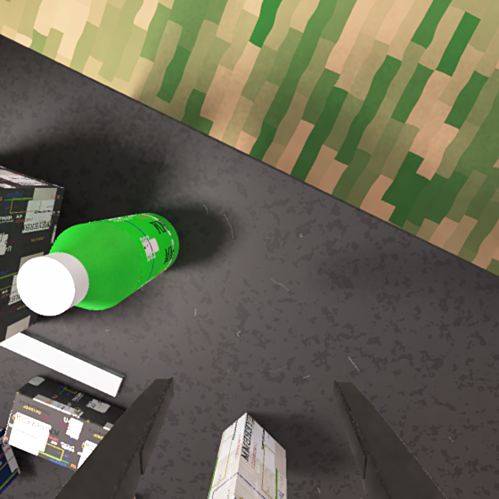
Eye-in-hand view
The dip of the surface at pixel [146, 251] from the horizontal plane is 90 deg.
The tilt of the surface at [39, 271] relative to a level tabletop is 0 deg.
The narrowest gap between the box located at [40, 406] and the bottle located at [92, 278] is 0.140 m.
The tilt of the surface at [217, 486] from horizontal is 90 deg.
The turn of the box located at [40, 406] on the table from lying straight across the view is 21 deg.
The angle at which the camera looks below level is 79 deg.
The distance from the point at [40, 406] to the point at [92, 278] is 0.206 m.
